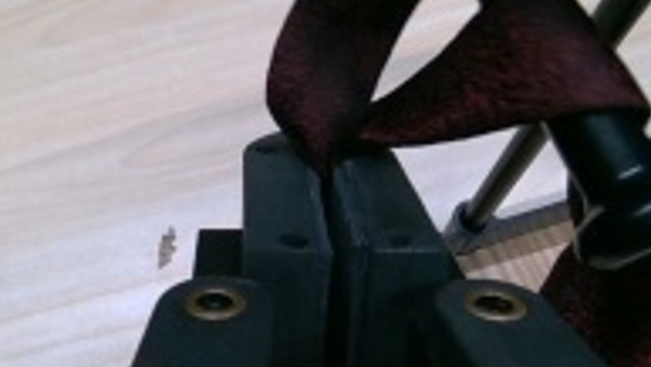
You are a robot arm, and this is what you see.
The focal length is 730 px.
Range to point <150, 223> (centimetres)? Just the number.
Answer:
26.9
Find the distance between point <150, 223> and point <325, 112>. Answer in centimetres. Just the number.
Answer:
17.7
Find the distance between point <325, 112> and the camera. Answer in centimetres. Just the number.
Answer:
10.7
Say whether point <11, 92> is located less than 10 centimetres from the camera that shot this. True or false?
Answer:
false
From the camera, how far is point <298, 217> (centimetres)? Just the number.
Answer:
9.2
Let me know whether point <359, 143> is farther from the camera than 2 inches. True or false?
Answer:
true
